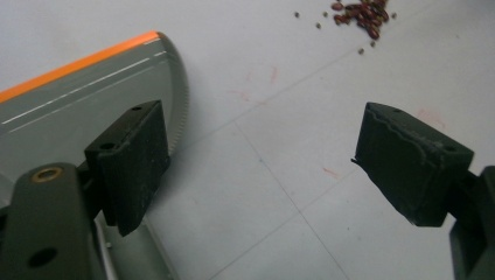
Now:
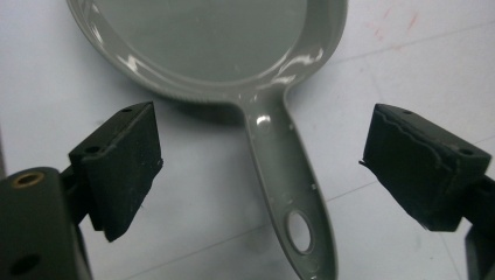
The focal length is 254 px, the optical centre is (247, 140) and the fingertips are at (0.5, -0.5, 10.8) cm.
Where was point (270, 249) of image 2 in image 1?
out of view
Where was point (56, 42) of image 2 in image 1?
out of view
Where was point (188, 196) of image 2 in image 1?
out of view
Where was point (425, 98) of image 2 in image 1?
[300, 141]
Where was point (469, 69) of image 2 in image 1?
[335, 101]
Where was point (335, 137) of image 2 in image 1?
[219, 206]
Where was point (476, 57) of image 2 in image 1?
[339, 89]
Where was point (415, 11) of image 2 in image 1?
[273, 66]
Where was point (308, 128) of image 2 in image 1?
[190, 205]
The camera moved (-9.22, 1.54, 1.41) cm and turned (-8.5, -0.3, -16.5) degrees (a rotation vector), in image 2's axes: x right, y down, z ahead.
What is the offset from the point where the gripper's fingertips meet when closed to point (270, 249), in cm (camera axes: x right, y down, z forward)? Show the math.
Same point in image 1: out of view, so can't triangulate
Depth: about 15.7 cm
Right of the camera = (x - centre x) * depth / focal length = (270 - 247) * 15.7 / 254 = 1.4 cm
Down from the camera = (y - centre y) * depth / focal length = (249 - 140) * 15.7 / 254 = 6.7 cm
Offset = (right, down, depth) - fingertips = (1.4, 6.7, 15.7) - (0.5, -0.5, 10.8) = (0.9, 7.2, 4.9) cm
Would closing now pinch that exact spot? no
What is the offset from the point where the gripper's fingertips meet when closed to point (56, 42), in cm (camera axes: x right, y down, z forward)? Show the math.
Same point in image 1: out of view, so can't triangulate
Depth: about 16.3 cm
Right of the camera = (x - centre x) * depth / focal length = (56 - 247) * 16.3 / 254 = -12.3 cm
Down from the camera = (y - centre y) * depth / focal length = (42 - 140) * 16.3 / 254 = -6.3 cm
Offset = (right, down, depth) - fingertips = (-12.3, -6.3, 16.3) - (0.5, -0.5, 10.8) = (-12.8, -5.8, 5.5) cm
Would closing now pinch that exact spot? no
